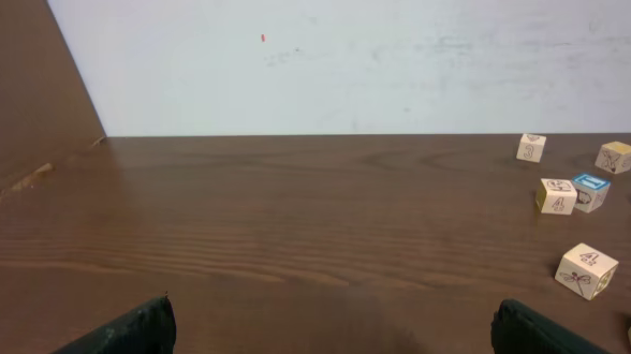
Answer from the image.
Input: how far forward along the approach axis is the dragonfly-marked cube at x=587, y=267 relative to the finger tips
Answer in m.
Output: ~0.156m.
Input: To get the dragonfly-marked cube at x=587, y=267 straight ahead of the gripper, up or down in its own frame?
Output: Down.
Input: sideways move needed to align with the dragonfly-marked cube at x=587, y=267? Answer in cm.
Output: 20.7cm to the right.
